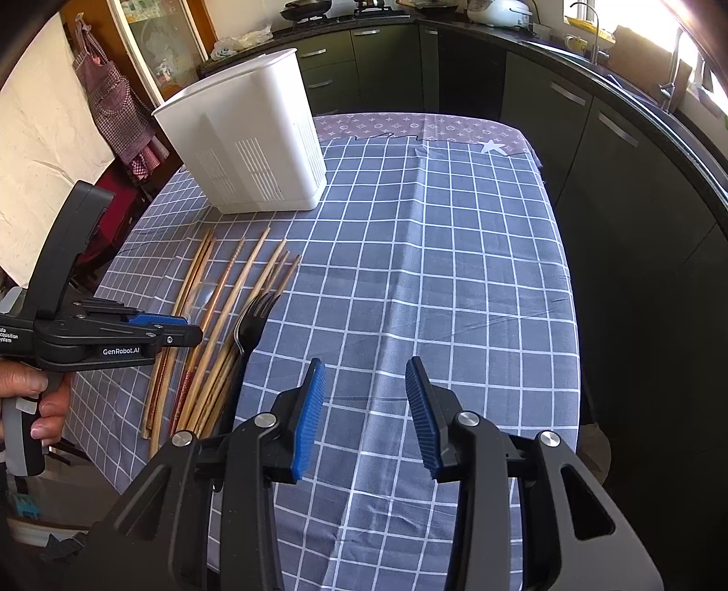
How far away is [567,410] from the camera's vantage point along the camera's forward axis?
148 mm

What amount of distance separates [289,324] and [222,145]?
174 millimetres

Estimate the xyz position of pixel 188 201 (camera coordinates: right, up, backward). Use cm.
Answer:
(-25.8, 14.6, -34.1)

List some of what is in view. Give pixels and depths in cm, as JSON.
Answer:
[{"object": "fork", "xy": [253, 323], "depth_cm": 20.4}, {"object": "holder", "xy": [246, 137], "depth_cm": 19.3}]

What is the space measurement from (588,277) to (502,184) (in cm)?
60.7

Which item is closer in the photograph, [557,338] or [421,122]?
[557,338]

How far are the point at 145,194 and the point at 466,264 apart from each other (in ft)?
5.688

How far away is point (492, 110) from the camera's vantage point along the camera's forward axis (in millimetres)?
826

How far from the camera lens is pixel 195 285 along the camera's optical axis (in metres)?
0.250

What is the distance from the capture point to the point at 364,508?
0.469 ft

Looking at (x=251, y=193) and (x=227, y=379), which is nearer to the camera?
(x=227, y=379)

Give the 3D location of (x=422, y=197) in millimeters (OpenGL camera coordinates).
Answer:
(60, 102, -261)

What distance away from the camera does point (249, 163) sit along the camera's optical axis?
221 mm

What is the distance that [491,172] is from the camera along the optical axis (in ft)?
0.890

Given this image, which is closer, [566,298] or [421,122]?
[566,298]

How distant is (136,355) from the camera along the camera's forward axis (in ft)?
0.476

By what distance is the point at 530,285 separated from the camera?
0.655 feet

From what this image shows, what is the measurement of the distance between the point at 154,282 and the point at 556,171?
970 mm
